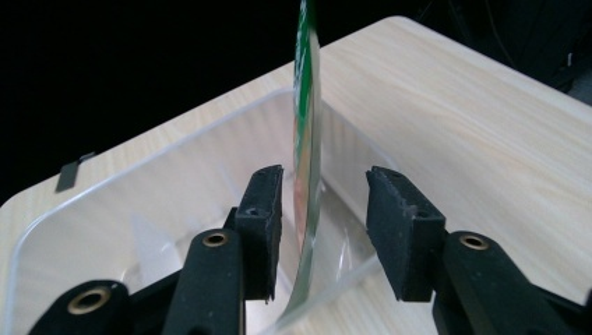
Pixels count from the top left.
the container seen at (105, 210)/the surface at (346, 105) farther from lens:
The surface at (346, 105).
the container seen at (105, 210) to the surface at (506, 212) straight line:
0.318 m.
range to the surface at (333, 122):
0.234 m.
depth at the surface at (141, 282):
0.267 m.
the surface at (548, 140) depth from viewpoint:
0.276 m.
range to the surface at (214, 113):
0.399 m.
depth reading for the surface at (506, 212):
0.242 m.
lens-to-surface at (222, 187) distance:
0.278 m.
